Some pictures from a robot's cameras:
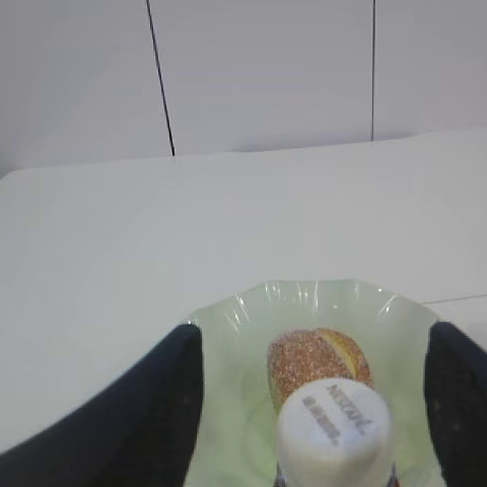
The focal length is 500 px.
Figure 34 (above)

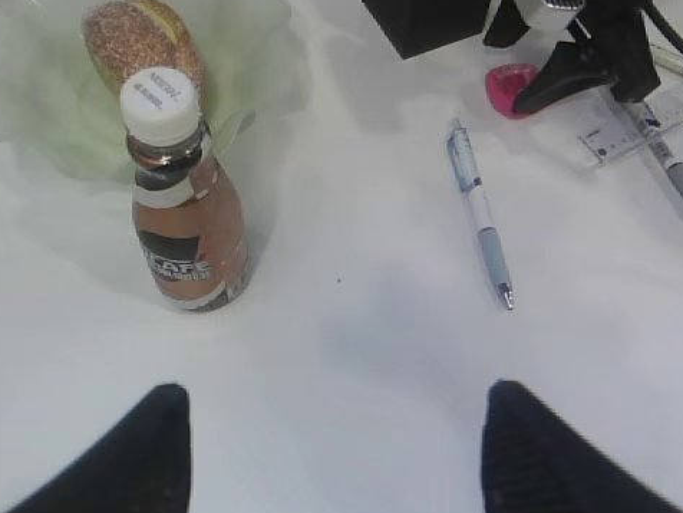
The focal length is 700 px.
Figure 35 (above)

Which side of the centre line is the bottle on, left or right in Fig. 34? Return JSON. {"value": "right"}
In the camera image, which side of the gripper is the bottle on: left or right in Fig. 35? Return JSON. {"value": "left"}
